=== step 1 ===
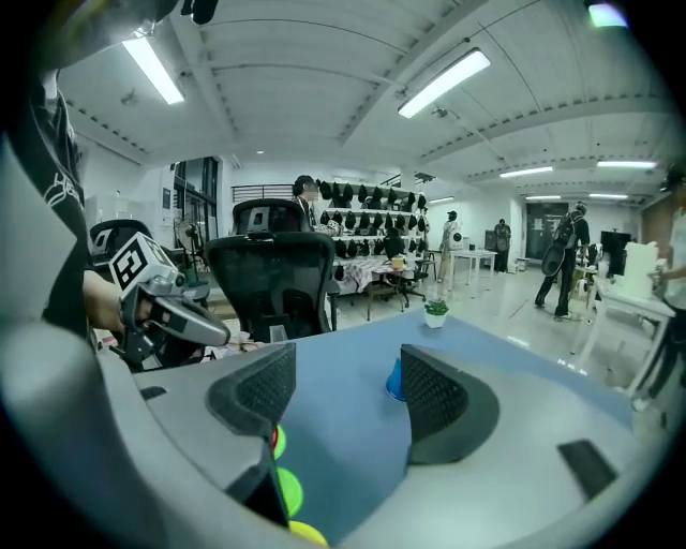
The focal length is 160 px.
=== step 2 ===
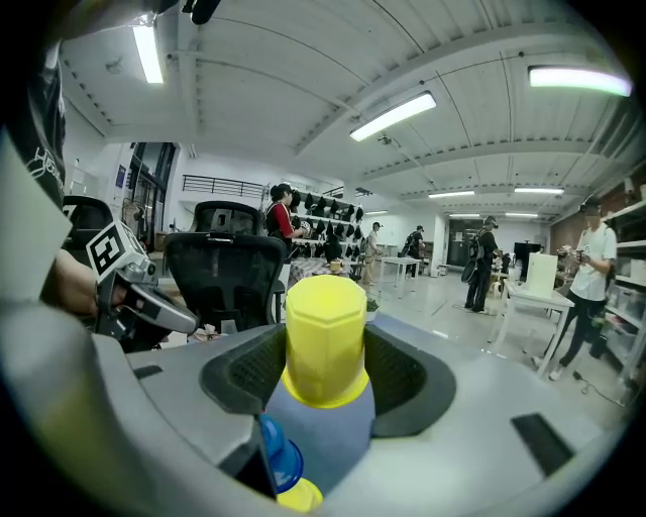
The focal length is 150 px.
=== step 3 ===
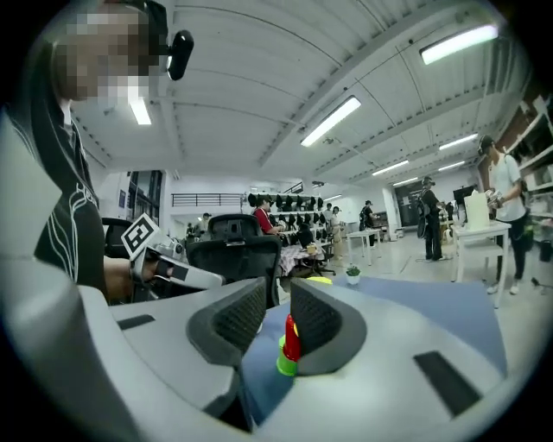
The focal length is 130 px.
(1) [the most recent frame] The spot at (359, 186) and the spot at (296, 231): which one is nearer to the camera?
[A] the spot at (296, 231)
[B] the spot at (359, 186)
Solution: A
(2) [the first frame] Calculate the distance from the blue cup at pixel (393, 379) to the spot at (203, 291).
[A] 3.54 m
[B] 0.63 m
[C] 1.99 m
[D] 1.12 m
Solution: D
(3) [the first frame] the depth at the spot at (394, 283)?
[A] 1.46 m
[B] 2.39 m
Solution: B
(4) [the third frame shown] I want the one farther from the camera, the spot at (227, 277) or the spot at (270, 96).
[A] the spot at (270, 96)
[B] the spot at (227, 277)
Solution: A
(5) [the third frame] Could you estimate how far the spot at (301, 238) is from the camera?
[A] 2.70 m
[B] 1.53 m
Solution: A
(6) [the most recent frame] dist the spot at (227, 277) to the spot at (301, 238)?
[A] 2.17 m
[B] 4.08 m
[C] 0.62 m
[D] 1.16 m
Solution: A
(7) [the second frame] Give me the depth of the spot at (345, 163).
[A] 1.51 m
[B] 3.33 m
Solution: B
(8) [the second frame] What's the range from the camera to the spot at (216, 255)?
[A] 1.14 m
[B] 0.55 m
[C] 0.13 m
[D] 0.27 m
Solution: B
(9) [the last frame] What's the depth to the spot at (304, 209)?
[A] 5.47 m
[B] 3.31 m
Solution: B
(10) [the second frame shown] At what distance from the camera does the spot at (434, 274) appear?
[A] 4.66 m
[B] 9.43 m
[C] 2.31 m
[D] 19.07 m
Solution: A
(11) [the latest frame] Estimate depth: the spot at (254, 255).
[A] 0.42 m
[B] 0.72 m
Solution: B
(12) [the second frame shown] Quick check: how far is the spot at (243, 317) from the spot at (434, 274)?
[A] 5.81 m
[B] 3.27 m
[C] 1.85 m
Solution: A
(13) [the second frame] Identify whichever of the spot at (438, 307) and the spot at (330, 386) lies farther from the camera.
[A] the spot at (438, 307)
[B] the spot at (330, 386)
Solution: A
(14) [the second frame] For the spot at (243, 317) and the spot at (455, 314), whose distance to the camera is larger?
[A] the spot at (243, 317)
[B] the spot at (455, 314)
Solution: B
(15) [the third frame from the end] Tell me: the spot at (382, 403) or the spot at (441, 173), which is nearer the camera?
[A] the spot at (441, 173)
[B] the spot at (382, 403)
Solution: B
